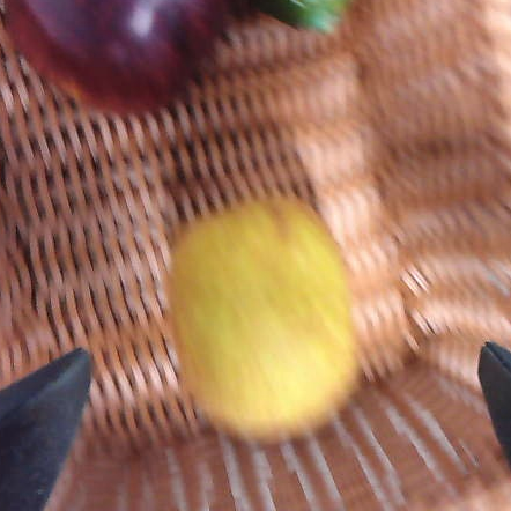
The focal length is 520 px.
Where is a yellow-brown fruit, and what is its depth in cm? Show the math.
Pixel: (261, 316)
Edge pixels: (242, 204), (282, 435)
Size in the image = sqrt((282 - 242)^2 + (435 - 204)^2) = 234 px
True size: about 7.0 cm
Distance from the camera = focal length * true size / size in the image = 520 * 7.0 / 234 = 15.6 cm
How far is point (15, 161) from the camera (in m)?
0.18
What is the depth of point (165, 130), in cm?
18.7
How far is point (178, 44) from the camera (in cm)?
14.1
